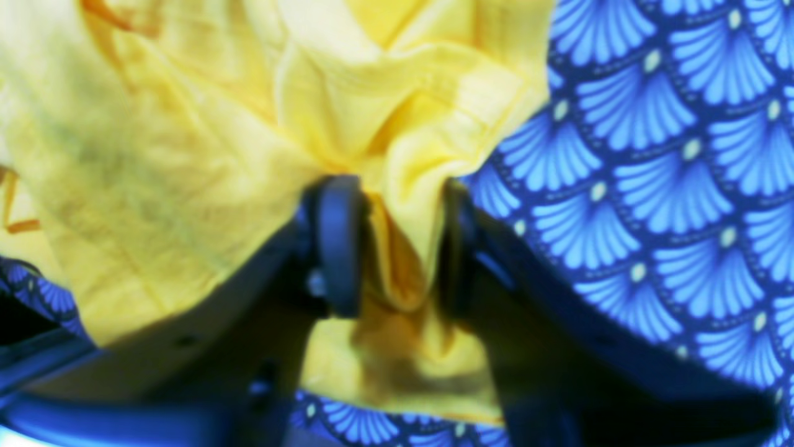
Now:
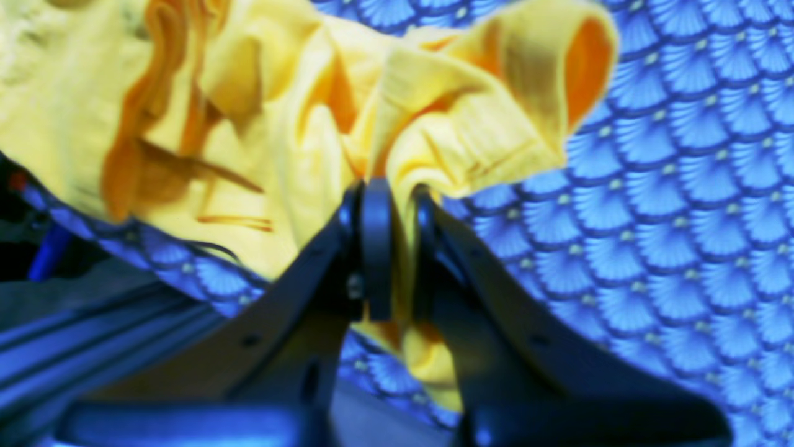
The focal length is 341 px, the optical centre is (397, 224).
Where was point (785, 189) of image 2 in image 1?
out of view
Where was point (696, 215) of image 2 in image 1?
[688, 38]
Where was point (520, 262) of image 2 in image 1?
hidden
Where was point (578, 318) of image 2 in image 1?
hidden
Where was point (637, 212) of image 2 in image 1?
[575, 61]
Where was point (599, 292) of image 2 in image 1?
[542, 212]
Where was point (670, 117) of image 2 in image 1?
out of view
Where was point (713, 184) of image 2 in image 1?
out of view
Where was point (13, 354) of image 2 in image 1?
out of view
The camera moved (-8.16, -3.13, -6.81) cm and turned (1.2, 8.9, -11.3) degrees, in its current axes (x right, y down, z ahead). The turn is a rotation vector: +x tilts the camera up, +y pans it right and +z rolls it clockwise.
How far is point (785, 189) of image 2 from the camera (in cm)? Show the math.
In image 1: out of view, so can't triangulate
Depth ≈ 17.6 cm
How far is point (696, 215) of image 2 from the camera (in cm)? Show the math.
In image 1: (688, 38)
Lens distortion: small
Without the rotation = (688, 38) rotated by (-1.2, -8.9, 11.3) degrees = (630, 116)
Disparity in y = 116 - 215 = -99 px
Pixels from centre = 116 - 224 = -108 px
Depth = (focal length × move down - pixels from centre × move ahead) / disparity = (341 × (-3.13) - (-108) × (-6.81)) / (-99) = (-1067.33 - 735.48) / (-99) = -1802.81 / (-99) = 18.2 cm
